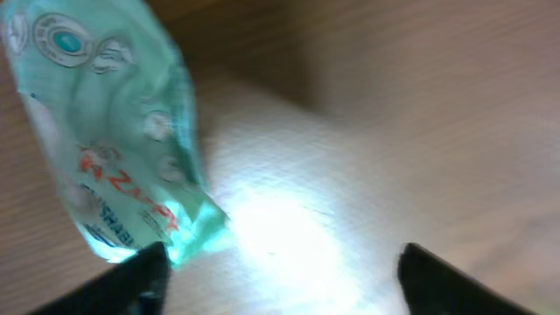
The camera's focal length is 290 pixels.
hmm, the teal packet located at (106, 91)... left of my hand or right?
left
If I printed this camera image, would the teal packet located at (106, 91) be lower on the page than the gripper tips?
no
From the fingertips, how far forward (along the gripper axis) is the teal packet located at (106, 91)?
1.7 cm
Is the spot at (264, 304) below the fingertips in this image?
yes
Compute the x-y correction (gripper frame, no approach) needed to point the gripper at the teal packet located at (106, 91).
left: 5.4 cm and up: 5.2 cm
